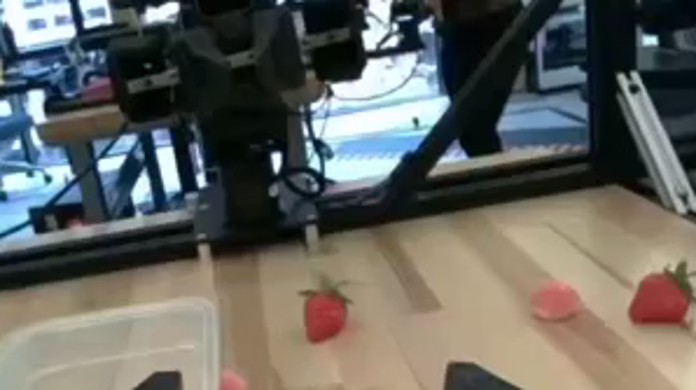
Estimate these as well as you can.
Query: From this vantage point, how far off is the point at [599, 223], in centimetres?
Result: 69.5 cm
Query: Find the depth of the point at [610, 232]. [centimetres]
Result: 66.8 cm
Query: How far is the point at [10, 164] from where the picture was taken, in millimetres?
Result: 3670 mm
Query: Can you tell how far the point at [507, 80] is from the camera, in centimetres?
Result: 77.7 cm
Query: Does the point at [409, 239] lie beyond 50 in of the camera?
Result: no
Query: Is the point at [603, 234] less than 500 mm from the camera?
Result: no
